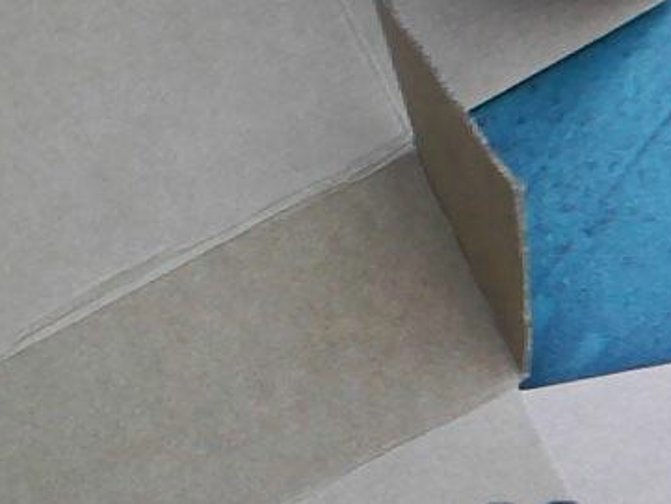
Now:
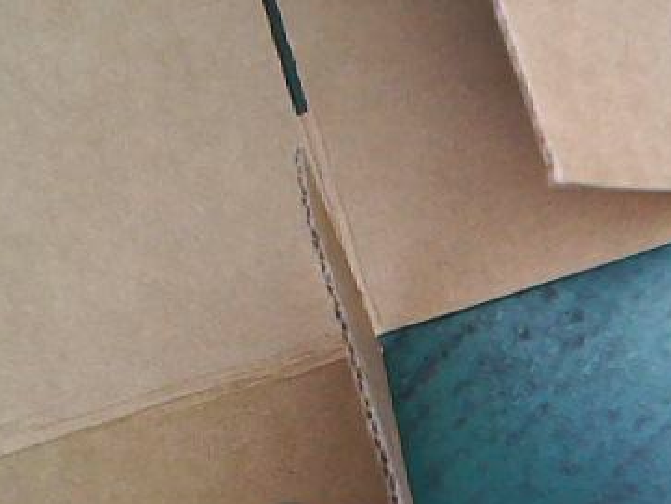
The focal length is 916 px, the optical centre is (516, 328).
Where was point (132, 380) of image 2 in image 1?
[247, 202]
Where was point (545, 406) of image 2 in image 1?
[544, 168]
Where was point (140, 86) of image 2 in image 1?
out of view
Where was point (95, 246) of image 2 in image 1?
[199, 112]
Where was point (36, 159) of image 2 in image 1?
[142, 57]
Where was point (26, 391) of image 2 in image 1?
[172, 224]
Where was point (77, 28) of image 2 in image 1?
out of view
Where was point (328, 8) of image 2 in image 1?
out of view
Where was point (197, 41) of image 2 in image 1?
out of view
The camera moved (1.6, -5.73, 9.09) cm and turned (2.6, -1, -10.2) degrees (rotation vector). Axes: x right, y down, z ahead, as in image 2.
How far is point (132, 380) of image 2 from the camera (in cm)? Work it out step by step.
In image 1: (247, 202)
Lens distortion: small
With the camera's turn undone = (247, 202) rotated by (-2.6, 1, 10.2) degrees = (288, 201)
Disparity in y = 201 − 380 = -179 px
Pixels from centre = 201 − 328 = -127 px
Depth = (focal length × move down − pixels from centre × move ahead) / disparity = (916 × (-5.73) − (-127) × 9.09) / (-179) = (-5248.68 − (-1154.43)) / (-179) = -4094.25 / (-179) = 22.9 cm
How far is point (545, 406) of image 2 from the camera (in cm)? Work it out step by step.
In image 1: (544, 168)
Lens distortion: small
With the camera's turn undone = (544, 168) rotated by (-2.6, 1, 10.2) degrees = (584, 219)
Disparity in y = 219 − 406 = -187 px
Pixels from centre = 219 − 328 = -109 px
Depth = (focal length × move down − pixels from centre × move ahead) / disparity = (916 × (-5.73) − (-109) × 9.09) / (-187) = (-5248.68 − (-990.81)) / (-187) = -4257.87 / (-187) = 22.8 cm
